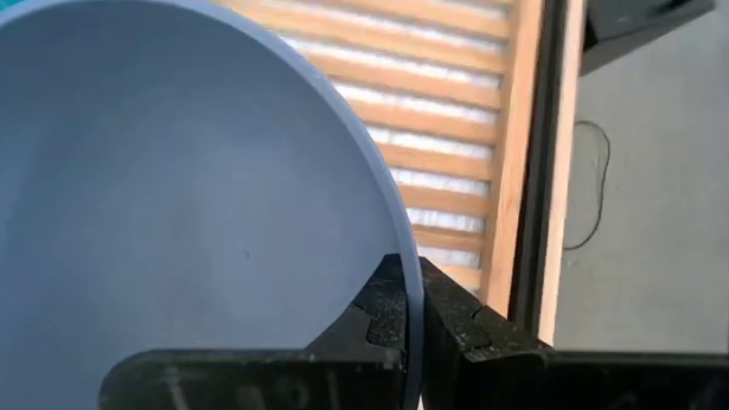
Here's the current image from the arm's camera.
Measured from the camera, pixel (505, 222) is 27.6 cm away.
Pixel (433, 111) lies at roughly 28.6 cm from the camera.
From the lens, pixel (211, 250) is about 14.0 cm away.
Between pixel (724, 154) and pixel (40, 348), the one that comes first in depth is pixel (40, 348).
A string stretched from pixel (505, 222) to pixel (433, 111) would measure 9.7 cm.
Between pixel (69, 104) and pixel (590, 200), the lens is nearest to pixel (69, 104).
